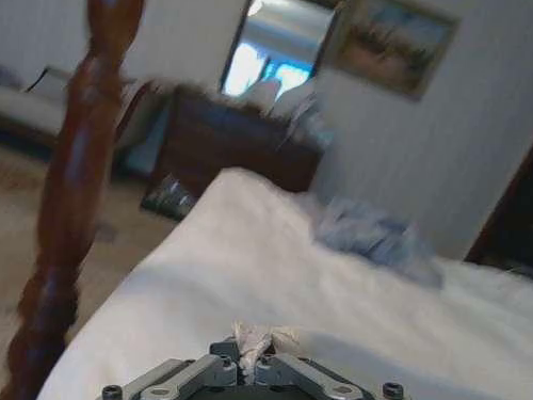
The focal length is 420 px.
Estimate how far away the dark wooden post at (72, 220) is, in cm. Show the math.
Physical size ≈ 8.2 cm
Edges: (41, 213), (94, 225)
Size in pixels = √((94 − 41)² + (225 − 213)²) = 54 px
Depth = focal length × physical size / size in pixels = 420 × 8.2 / 54 = 63.8 cm
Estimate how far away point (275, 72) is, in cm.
332.2
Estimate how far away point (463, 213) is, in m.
3.55
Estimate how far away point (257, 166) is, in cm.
310.8
